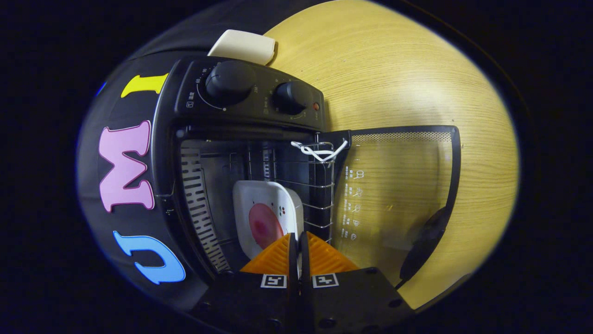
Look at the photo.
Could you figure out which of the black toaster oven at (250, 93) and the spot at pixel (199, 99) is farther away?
The black toaster oven at (250, 93).
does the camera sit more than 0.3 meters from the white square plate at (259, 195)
No.
